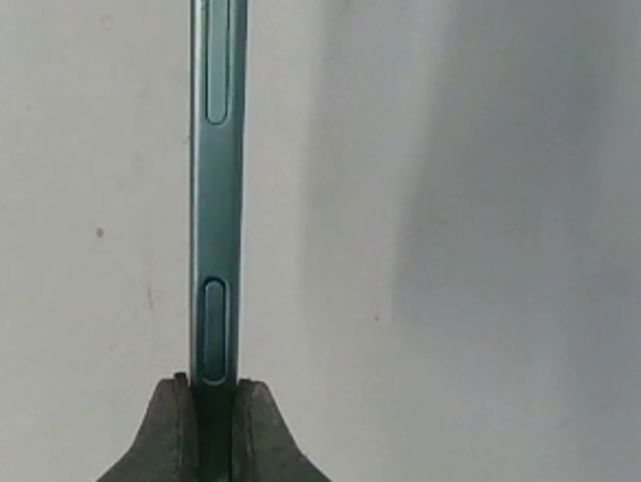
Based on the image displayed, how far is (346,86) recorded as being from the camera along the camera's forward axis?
0.29 meters

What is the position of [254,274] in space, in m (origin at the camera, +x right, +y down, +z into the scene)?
(-0.024, 0.012, 0.307)

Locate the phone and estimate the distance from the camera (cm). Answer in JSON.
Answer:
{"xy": [217, 53], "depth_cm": 11.6}

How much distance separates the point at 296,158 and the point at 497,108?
7.0 centimetres

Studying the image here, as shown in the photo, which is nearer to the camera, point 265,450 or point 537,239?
point 265,450

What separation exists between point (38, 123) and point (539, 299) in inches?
8.68

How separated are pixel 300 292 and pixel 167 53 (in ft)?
0.35

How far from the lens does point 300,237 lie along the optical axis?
29.9cm

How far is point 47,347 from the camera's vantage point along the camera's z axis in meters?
0.35

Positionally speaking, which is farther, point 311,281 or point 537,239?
point 311,281

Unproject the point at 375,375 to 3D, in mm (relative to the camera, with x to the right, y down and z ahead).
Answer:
(18, 45, 285)

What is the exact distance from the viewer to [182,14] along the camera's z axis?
0.33 meters

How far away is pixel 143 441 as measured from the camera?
108 mm

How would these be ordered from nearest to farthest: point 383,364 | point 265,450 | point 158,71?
point 265,450 < point 383,364 < point 158,71

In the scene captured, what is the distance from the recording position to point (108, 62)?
1.121 feet

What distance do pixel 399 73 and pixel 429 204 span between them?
0.04 metres

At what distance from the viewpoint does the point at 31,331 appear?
0.36 metres

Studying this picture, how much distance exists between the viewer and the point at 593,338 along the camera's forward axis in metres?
0.25
